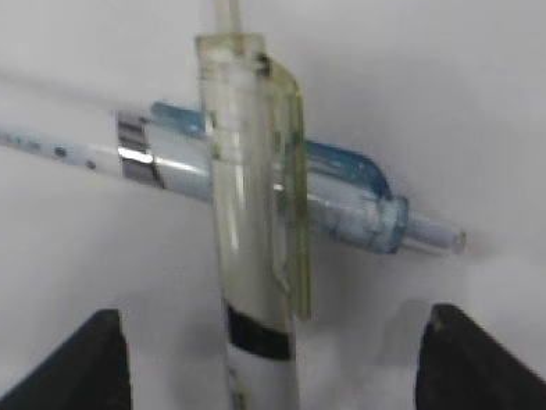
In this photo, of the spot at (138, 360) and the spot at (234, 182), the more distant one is the spot at (138, 360).
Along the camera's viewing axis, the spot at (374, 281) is 5 inches out.
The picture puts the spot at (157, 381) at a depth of 5 inches.
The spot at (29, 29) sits 5 inches from the camera.
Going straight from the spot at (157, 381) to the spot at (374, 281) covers 2 inches.
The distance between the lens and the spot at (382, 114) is 5 inches.
